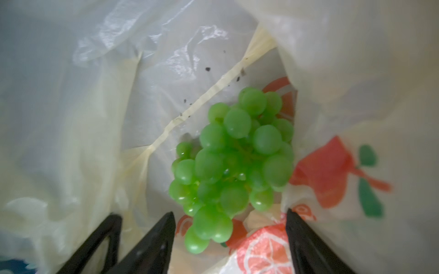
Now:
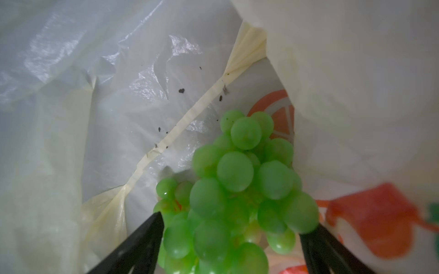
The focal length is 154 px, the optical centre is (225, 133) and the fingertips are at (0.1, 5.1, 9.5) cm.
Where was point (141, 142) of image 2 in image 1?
[170, 109]
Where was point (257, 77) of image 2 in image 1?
[270, 63]
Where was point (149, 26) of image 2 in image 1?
[187, 14]
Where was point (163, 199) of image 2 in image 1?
[180, 158]
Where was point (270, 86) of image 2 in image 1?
[282, 72]
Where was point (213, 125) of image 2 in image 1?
[230, 100]
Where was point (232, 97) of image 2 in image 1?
[248, 78]
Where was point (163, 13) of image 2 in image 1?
[200, 3]
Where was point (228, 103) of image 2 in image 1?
[244, 83]
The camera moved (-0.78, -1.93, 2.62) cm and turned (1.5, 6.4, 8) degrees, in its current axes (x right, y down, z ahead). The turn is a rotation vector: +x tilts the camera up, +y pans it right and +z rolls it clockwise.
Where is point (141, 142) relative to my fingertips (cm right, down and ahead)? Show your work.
Match in image 1: (170, 109)
Lens distortion: small, but non-square pixels can throw off triangulation
Depth by eye ≈ 15.4 cm
Right of the camera = (x − centre x) × depth / focal length = (141 − 225) × 15.4 / 154 = -8.4 cm
Down from the camera = (y − centre y) × depth / focal length = (142 − 133) × 15.4 / 154 = 0.9 cm
Offset = (right, down, depth) − fingertips = (-8.4, 0.9, 15.4) − (0.1, 5.1, 9.5) = (-8.5, -4.2, 5.9) cm
Would the fingertips close on that exact spot? no
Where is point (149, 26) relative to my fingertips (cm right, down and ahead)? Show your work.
Match in image 1: (187, 14)
Lens distortion: small
Without the rotation = (187, 14) rotated by (-1.5, -6.4, -8) degrees = (153, 23)
Disparity in x = 153 − 149 = 4 px, too small to triangulate
Depth by eye ≈ 12.9 cm
Right of the camera ≈ -6.4 cm
Down from the camera ≈ -8.4 cm
Offset = (right, down, depth) − fingertips = (-6.4, -8.4, 12.9) − (0.1, 5.1, 9.5) = (-6.5, -13.5, 3.4) cm
Would the fingertips close on that exact spot? no
